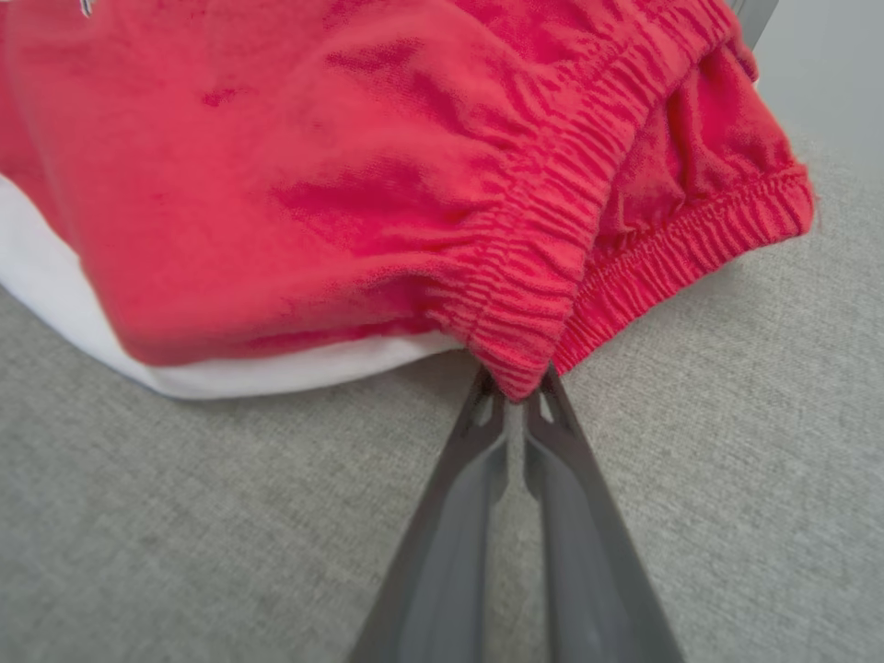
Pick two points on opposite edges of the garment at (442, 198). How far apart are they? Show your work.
True span ≈ 21.0 cm
Endpoints: (32, 198), (811, 198)
Span in the image = 811 − 32 = 779 px
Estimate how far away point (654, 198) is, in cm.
11.3
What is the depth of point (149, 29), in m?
0.122
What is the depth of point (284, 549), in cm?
9.4
